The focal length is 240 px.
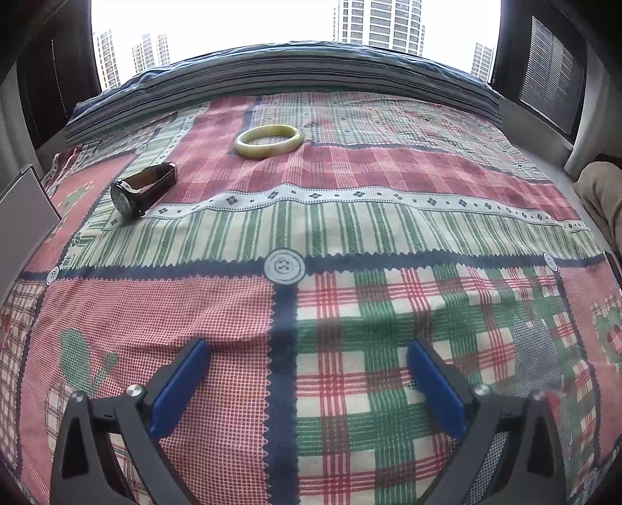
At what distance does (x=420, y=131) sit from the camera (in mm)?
282

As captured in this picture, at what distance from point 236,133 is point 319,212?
207 mm

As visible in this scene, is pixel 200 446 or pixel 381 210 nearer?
pixel 200 446

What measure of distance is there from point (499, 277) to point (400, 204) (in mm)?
96

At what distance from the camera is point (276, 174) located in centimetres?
19.8

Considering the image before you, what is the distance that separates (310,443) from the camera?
0.080m

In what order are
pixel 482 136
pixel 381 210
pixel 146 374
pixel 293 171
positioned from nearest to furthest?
1. pixel 146 374
2. pixel 381 210
3. pixel 293 171
4. pixel 482 136

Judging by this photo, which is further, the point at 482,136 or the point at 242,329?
the point at 482,136

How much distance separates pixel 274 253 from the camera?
5.67 inches

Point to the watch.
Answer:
[141,188]

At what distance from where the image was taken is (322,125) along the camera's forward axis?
278 mm

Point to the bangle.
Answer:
[268, 140]

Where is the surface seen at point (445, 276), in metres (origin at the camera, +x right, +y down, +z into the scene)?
(0.087, 0.005, 0.133)

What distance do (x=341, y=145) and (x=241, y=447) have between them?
0.901ft

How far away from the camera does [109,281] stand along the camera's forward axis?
0.134m

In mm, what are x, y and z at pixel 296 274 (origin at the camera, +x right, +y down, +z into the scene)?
(-6, 3, 135)

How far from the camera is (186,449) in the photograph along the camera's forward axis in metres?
0.075

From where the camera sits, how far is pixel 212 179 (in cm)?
20.4

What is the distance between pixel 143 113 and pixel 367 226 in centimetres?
58.6
